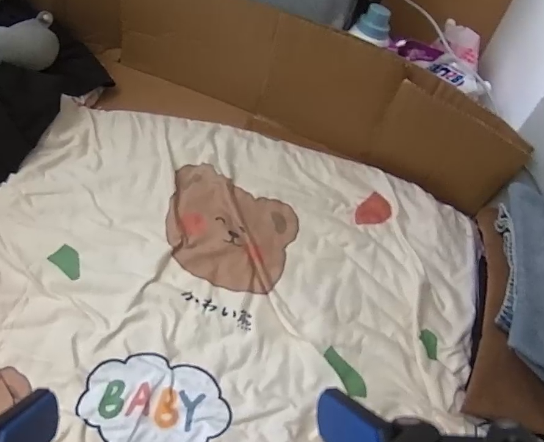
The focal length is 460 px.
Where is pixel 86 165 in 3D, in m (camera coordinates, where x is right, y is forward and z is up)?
(-0.276, 0.645, 0.090)

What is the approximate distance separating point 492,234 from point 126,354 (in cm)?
56.5

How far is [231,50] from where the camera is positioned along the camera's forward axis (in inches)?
29.77

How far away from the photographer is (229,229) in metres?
0.646

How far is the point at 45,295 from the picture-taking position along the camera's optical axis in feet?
1.711

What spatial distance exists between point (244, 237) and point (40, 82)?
1.305ft

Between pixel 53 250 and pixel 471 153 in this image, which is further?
pixel 471 153

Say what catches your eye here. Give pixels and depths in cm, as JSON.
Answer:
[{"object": "cream bear-print sheet", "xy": [82, 235], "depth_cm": 58.3}]

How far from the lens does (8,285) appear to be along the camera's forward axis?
0.512 meters

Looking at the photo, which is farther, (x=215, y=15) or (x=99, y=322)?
(x=215, y=15)

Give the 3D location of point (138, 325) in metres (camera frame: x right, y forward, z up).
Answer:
(-0.165, 0.536, -0.129)

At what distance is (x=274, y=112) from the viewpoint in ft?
2.684

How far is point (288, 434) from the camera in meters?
0.496

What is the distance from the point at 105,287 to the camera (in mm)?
549

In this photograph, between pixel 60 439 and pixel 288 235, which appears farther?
pixel 288 235

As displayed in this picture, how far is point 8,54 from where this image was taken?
0.584 metres

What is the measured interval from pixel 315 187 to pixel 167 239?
259 mm

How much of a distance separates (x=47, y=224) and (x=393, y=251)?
0.516 m
